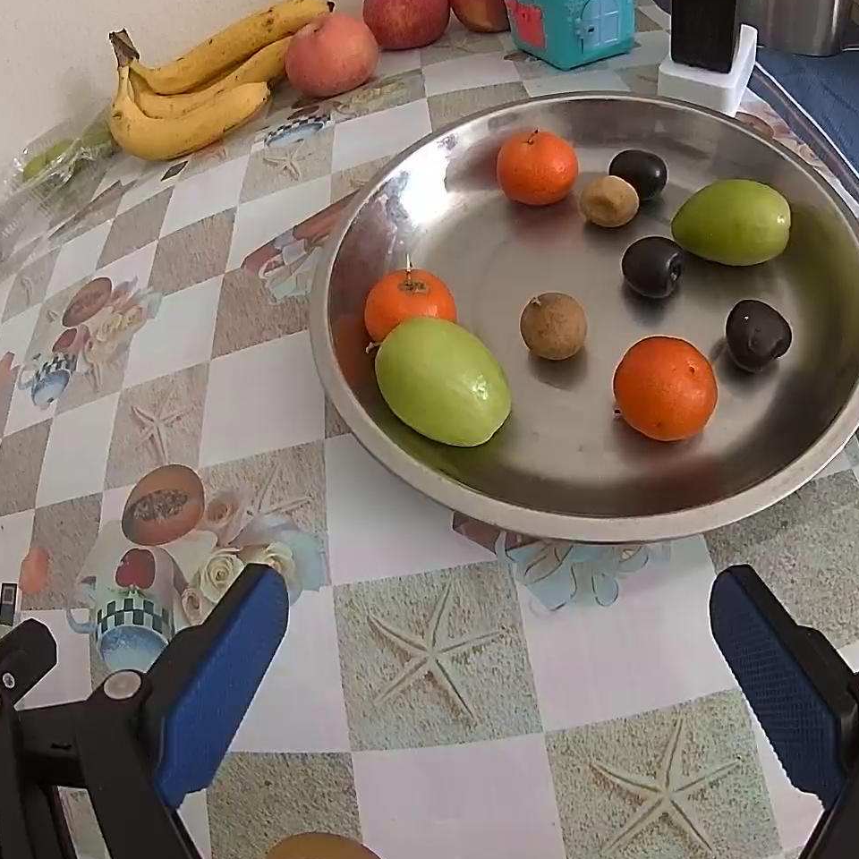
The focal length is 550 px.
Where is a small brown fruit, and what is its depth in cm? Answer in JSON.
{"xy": [554, 322], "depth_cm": 19.9}
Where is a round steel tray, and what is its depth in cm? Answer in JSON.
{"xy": [565, 472], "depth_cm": 19.2}
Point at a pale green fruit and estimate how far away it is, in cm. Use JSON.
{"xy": [733, 221], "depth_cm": 20.0}
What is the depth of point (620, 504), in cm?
17.6
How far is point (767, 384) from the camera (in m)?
0.195
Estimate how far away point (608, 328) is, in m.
0.220
